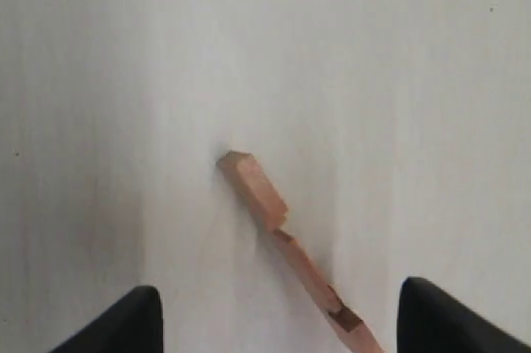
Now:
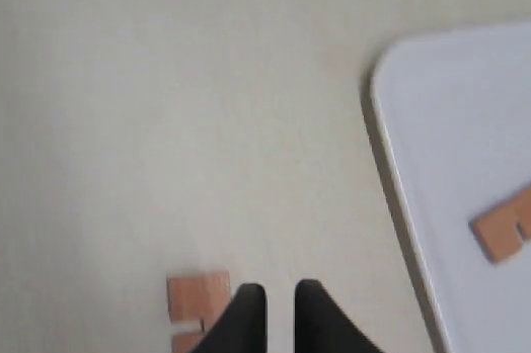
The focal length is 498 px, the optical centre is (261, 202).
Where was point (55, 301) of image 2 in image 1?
[136, 116]
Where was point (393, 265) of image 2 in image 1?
out of view
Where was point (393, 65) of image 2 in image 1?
out of view
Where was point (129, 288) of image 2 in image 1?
[233, 122]
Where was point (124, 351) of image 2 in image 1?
[213, 203]
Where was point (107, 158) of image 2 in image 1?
out of view
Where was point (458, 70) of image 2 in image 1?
out of view
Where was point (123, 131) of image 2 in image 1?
out of view
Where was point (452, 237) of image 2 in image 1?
out of view
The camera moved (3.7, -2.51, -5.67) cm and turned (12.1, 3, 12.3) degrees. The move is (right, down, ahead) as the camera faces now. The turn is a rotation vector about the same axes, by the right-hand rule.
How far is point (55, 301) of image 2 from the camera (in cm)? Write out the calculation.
In image 1: (136, 116)
Lens distortion: small
Corrected for the turn = (136, 116) rotated by (-12.1, -3, -12.3) degrees = (105, 252)
Shift in x = 105 - 55 = 50 px
Pixels from centre = 105 - 261 = -156 px
Depth = (focal length * move right - pixels from centre * move ahead) / shift = (498 * 3.7 - (-156) * (-5.67)) / 50 = (1842.6 - 884.52) / 50 = 958.08 / 50 = 19.2 cm
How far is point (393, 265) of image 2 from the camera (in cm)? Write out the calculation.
In image 1: out of view, so can't triangulate
Estimated depth ≈ 24.9 cm
